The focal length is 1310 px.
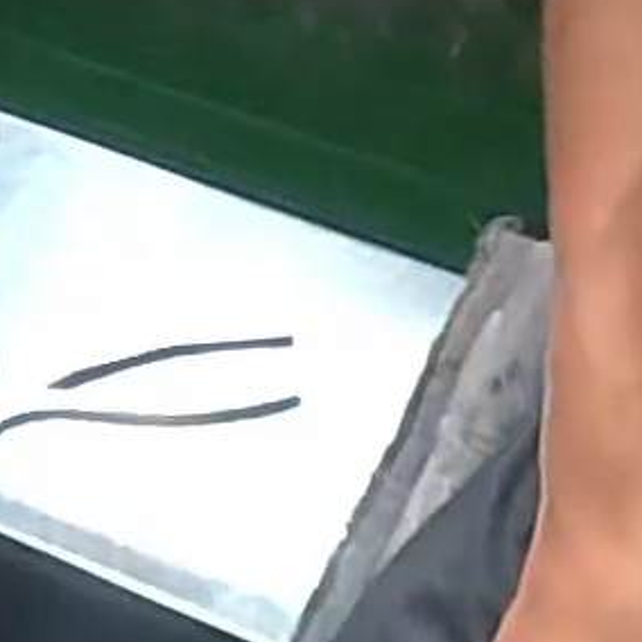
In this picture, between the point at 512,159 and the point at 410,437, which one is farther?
the point at 512,159

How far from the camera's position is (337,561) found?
60.8cm

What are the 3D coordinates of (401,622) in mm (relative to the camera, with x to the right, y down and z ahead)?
(30, 115, 500)

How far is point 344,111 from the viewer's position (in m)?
0.78

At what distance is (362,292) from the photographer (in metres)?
0.69

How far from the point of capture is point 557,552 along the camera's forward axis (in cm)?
33.9

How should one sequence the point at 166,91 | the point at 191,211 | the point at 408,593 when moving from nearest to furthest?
the point at 408,593
the point at 191,211
the point at 166,91

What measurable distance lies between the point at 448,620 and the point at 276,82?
0.41 metres

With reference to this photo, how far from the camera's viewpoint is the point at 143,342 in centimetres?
66.1

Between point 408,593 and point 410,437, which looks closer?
point 408,593

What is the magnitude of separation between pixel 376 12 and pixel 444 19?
41mm

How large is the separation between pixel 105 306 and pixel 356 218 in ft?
0.47

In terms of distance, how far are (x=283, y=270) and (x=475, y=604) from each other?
0.891 ft

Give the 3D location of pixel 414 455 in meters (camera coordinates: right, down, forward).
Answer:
(0.044, 0.064, 0.626)

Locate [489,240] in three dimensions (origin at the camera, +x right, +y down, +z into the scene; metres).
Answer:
(0.085, -0.041, 0.681)

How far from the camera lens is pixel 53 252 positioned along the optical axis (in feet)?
2.25

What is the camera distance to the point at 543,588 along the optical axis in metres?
0.34

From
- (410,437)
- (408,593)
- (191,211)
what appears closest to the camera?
(408,593)

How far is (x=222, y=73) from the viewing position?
79.3 cm

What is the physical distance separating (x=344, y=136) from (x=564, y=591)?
46.8 centimetres

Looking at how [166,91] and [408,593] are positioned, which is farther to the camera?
[166,91]

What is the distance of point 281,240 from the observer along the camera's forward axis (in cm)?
69.4

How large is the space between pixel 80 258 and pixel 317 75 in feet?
0.66
